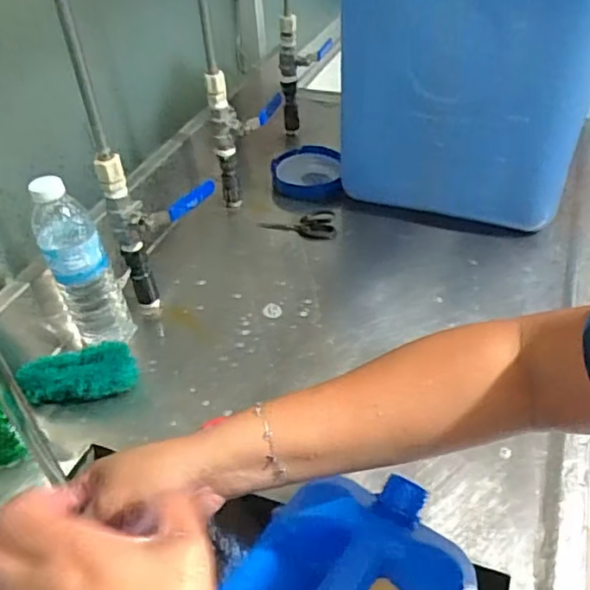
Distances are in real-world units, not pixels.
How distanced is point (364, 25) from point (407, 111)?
4.65 inches

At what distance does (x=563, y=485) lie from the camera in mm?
541

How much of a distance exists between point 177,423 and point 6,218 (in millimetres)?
344

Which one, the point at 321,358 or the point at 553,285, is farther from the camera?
the point at 553,285

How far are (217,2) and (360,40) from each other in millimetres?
392

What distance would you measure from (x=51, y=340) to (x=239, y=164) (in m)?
0.481

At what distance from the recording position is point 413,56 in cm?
72.6

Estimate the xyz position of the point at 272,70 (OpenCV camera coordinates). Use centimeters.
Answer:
(-3.9, -40.4, 110.1)

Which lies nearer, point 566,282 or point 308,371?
point 308,371

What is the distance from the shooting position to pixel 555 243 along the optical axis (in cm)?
82.1

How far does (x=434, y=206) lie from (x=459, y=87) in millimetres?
179

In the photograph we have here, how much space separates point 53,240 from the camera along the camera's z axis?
24.56 inches

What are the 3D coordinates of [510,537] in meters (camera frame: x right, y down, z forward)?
(0.190, 0.215, 0.504)

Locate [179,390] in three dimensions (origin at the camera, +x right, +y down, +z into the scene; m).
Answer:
(-0.128, 0.106, 0.662)

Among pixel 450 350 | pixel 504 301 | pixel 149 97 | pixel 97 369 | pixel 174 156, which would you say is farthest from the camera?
pixel 149 97

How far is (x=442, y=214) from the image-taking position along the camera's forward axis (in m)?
0.860

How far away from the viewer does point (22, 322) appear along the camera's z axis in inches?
28.65

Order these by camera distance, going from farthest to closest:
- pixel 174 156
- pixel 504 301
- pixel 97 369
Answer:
pixel 174 156
pixel 504 301
pixel 97 369

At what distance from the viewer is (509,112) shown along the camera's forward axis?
745mm

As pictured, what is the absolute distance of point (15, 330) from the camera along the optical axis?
0.727m

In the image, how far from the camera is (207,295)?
2.557ft

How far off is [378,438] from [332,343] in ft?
1.065

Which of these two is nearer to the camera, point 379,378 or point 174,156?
point 379,378
